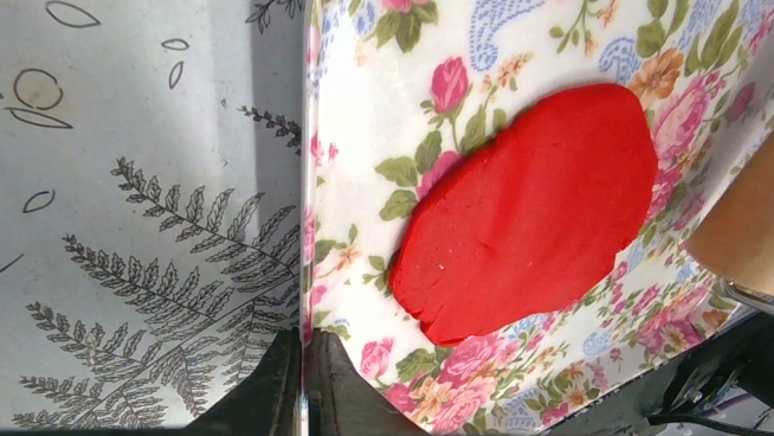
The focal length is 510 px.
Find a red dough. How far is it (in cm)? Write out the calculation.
Location: (523, 225)
Edges: (413, 316), (648, 128)
Span in the image = √((648 - 413)² + (316 - 128)²) = 301 px
Physical span ≈ 10.5 cm
Depth = focal length · physical span / span in the image = 510 · 10.5 / 301 = 17.8 cm
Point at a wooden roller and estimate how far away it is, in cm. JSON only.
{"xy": [753, 243], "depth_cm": 18.9}
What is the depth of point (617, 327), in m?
0.266
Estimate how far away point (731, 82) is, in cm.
18.9
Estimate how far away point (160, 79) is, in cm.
9.8
